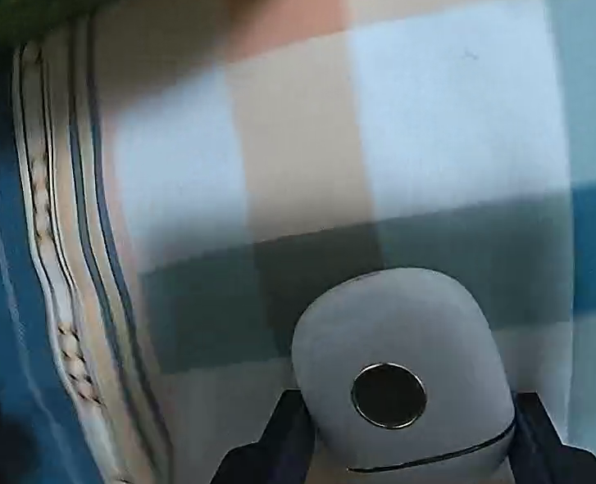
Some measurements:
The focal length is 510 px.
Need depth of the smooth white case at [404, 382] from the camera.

101 millimeters.

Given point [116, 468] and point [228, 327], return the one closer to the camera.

Point [228, 327].

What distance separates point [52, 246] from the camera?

148 millimeters.

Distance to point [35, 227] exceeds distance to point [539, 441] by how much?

62 millimeters.

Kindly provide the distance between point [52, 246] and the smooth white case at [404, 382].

115 millimeters.

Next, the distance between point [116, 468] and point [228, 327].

77 millimeters.

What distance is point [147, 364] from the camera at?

144 millimeters.

